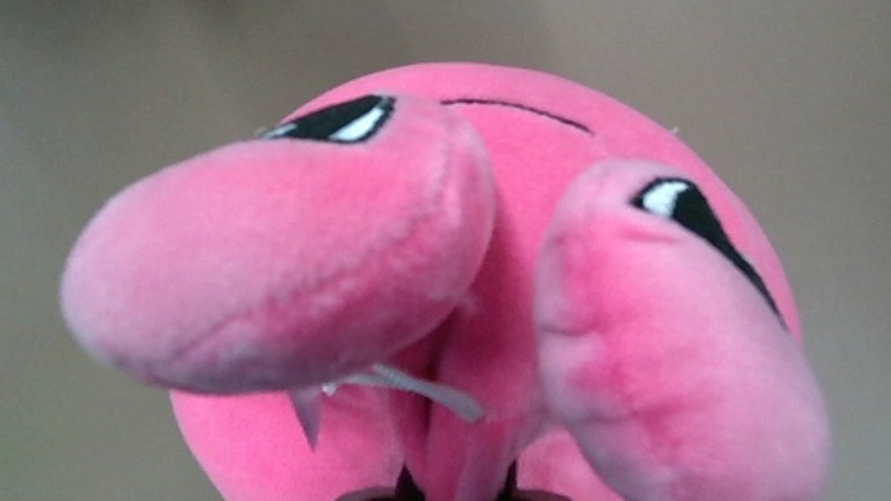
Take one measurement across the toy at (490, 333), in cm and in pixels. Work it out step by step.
Physical size ~ 16.0 cm
Opposite edges: (182, 428), (770, 248)
Size in the image = sqrt((770 - 182)**2 + (428 - 248)**2) = 615 px
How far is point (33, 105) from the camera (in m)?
0.453
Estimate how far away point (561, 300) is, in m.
0.126
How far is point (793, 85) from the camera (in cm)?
40.2
